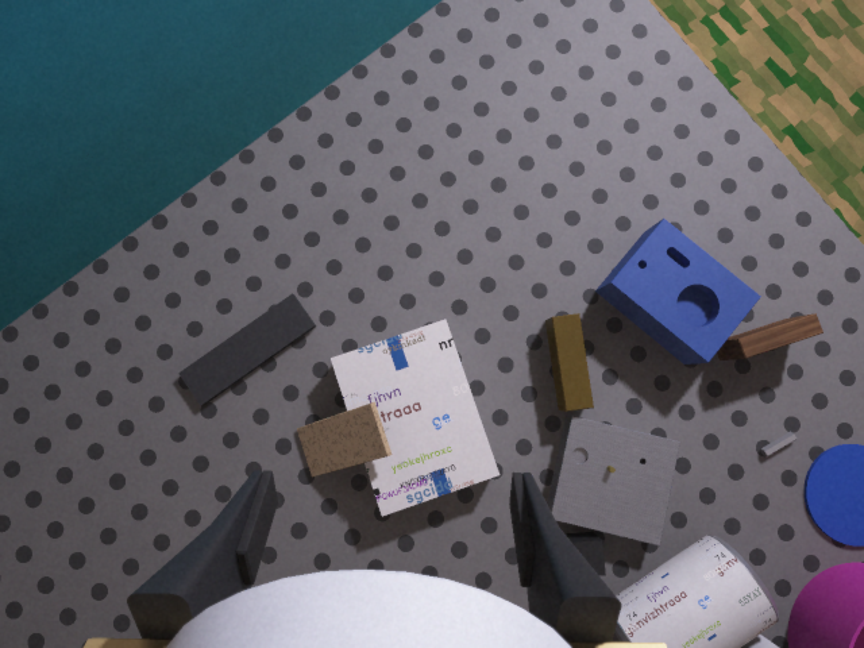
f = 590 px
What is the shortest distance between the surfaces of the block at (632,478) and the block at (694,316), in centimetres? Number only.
6.6
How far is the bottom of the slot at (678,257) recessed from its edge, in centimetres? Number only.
1.2
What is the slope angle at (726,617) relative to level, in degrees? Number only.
2
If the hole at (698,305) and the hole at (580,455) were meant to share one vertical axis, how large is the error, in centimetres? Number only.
15.4
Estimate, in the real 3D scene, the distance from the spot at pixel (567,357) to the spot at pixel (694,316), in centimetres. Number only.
11.1
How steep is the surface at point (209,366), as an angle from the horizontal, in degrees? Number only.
0
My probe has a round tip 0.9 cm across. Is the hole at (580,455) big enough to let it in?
Yes
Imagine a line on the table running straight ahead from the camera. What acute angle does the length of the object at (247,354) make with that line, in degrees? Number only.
54
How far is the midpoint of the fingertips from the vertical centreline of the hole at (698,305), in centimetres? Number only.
24.2
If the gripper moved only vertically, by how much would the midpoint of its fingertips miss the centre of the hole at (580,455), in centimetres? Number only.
13.7
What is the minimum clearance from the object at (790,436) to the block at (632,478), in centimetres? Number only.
7.7
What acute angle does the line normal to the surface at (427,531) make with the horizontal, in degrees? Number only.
90
